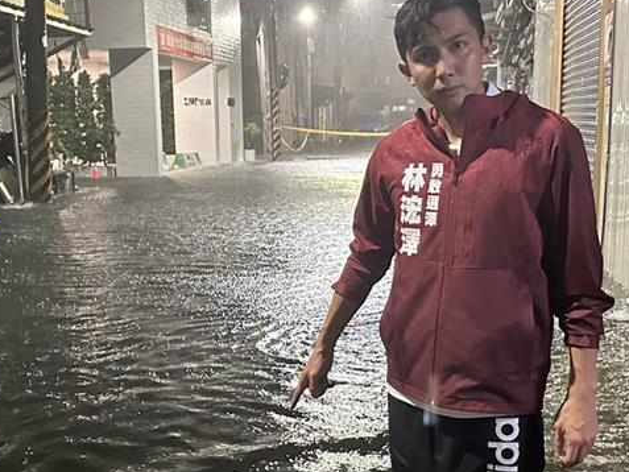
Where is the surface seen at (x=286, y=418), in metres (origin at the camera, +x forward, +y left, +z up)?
(5.51, 0.17, -1.09)

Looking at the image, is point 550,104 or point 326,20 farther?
point 326,20

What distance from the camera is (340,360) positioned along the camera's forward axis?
6.92m

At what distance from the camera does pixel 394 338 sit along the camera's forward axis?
2965 mm

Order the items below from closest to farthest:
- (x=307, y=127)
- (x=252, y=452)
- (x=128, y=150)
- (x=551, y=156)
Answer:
1. (x=551, y=156)
2. (x=252, y=452)
3. (x=128, y=150)
4. (x=307, y=127)

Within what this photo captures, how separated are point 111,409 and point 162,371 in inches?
36.5

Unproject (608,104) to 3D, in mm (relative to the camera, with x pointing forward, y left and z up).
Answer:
(9268, -2772, 1224)

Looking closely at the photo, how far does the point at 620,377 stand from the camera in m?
6.18

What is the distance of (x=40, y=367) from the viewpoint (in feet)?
21.8

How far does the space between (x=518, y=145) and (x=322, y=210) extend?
15514 mm

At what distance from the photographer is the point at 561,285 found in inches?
111

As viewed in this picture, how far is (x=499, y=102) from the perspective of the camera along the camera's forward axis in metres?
2.77

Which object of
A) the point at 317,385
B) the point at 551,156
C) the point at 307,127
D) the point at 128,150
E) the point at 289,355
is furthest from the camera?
the point at 307,127

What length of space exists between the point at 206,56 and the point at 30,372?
32790 millimetres

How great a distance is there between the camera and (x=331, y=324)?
10.7 feet

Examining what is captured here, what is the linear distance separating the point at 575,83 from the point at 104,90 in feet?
71.3

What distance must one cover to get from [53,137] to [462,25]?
2503 centimetres

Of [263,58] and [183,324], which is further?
[263,58]

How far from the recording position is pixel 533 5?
16872mm

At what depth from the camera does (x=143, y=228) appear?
606 inches

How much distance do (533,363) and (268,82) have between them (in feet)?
154

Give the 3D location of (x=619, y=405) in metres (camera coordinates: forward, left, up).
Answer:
(5.65, -1.81, -1.02)

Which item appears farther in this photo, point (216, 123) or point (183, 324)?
point (216, 123)
